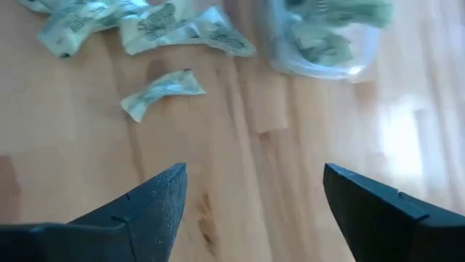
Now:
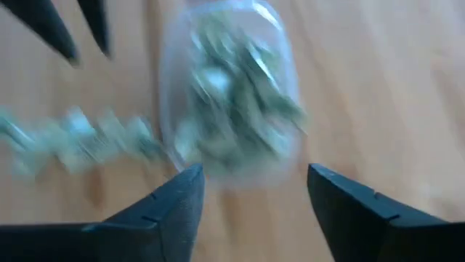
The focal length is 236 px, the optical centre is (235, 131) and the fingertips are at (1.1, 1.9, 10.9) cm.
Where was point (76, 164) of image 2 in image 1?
[139, 43]
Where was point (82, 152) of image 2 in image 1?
[145, 28]
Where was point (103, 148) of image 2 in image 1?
[173, 28]
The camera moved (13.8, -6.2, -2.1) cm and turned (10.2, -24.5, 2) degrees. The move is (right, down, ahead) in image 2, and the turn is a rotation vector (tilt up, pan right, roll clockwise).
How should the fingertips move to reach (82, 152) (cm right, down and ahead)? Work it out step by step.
Same point in image 1: (145, 28)
Lens distortion: small
Without the rotation = (145, 28) rotated by (-10.2, 24.5, -2) degrees = (250, 81)
Parallax in x = 250 - 82 = 168 px
Pixels from centre = 250 - 235 = 15 px
Depth = (focal length * move right - pixels from centre * move ahead) / parallax = (236 * 13.8 - 15 * (-2.1)) / 168 = (3256.8 - (-31.5)) / 168 = 3288.3 / 168 = 19.6 cm
Right of the camera = (x - centre x) * depth / focal length = (82 - 235) * 19.6 / 236 = -12.7 cm
Down from the camera = (y - centre y) * depth / focal length = (152 - 131) * 19.6 / 236 = 1.7 cm
From the fingertips = (right, down, depth) - fingertips = (-12.7, 1.7, 19.6) - (1.1, 1.9, 10.9) = (-13.8, -0.2, 8.7) cm
Between the fingers? no
